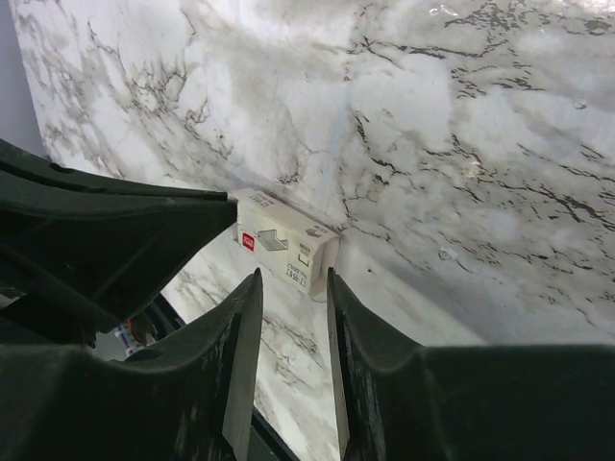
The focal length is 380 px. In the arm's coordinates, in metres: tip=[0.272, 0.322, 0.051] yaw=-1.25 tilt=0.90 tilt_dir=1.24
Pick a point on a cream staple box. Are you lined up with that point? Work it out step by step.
Cream staple box: at (295, 247)
Spot straight below the gripper: (351, 255)
Error right in the picture ~ -0.020 m
Error up in the picture ~ 0.003 m
Picture right, in the arm's axes = (cos(yaw), sin(yaw)) = (cos(-1.25), sin(-1.25)) = (0.315, -0.949)
Picture up, in the arm's axes = (-sin(yaw), cos(yaw)) = (0.949, 0.315)
Move = error right * picture right + error up * picture up = -0.020 * (0.315, -0.949) + 0.003 * (0.949, 0.315) = (-0.003, 0.020) m
Target = tip + move = (0.272, 0.322) + (-0.003, 0.020) = (0.269, 0.342) m
Distance to move = sqrt((-0.003)**2 + 0.020**2) = 0.02022 m
Lined up (within 0.02 m)? 0.02022 >= 0.02, so no
